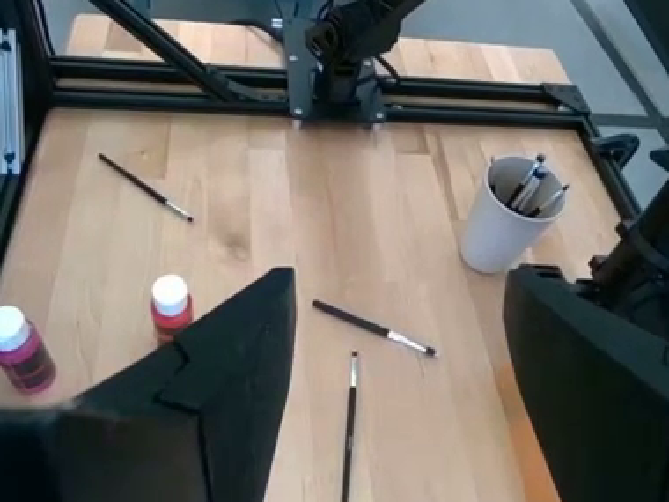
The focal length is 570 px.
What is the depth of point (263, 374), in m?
0.08
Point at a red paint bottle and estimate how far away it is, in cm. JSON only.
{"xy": [13, 339], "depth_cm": 41.4}
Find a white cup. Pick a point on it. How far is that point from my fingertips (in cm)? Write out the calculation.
Where the fingertips would meet: at (407, 293), depth ≈ 10.9 cm
White cup: at (502, 233), depth ≈ 57.7 cm
Ahead = object depth - fingertip depth = 57.7 - 10.9 = 46.8 cm
Right of the fingertips ≈ 14.1 cm
Down from the fingertips ≈ 1.9 cm
Distance = √(ahead² + right² + down²) = √(46.8² + 14.1² + 1.9²) = 48.9 cm
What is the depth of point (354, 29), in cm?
64.4
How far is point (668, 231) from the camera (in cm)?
40.4
